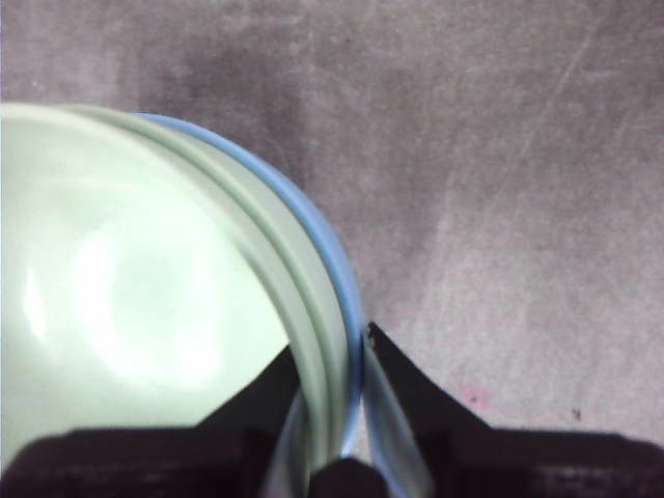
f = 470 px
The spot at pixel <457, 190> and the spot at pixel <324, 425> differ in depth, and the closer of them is the spot at pixel <324, 425>.
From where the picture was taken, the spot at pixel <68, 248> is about 150 millimetres away.
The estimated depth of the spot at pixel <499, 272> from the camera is 172 millimetres.
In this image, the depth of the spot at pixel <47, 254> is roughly 150 millimetres.
